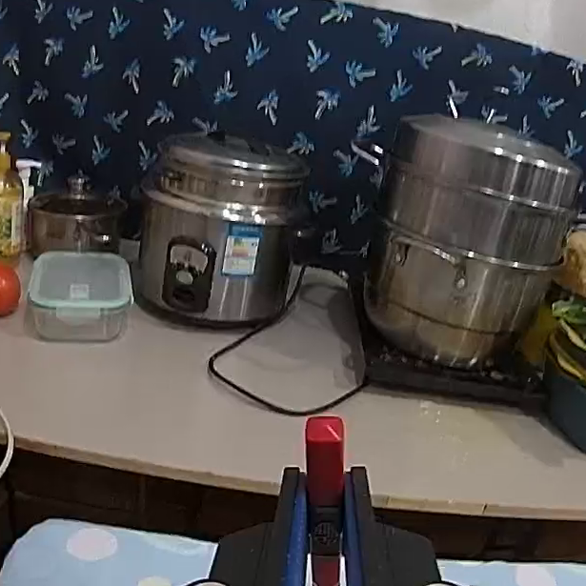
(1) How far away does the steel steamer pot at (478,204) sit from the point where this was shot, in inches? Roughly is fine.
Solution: Around 28 inches.
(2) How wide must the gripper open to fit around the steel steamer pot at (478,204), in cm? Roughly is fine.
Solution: Around 26 centimeters across.
